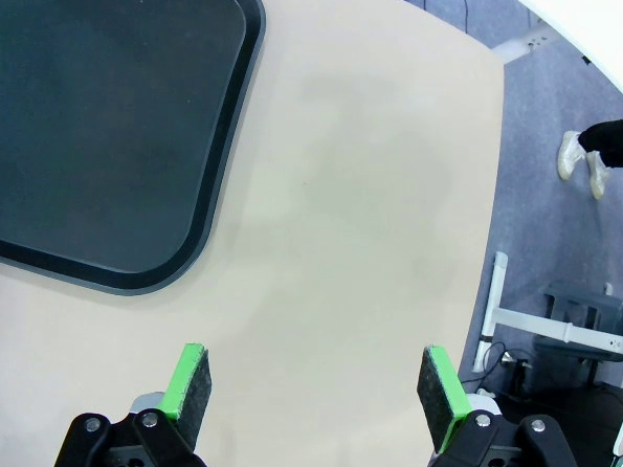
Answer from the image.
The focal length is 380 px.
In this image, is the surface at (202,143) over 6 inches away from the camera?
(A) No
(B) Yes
B

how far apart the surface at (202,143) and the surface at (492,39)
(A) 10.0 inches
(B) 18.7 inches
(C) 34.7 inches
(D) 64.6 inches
D

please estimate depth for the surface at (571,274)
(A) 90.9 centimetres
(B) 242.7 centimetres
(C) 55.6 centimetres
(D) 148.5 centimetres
D

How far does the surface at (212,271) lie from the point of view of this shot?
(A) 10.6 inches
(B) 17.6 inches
A

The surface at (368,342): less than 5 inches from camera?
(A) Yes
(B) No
B

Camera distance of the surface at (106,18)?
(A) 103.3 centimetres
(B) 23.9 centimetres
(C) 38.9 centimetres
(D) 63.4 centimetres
B

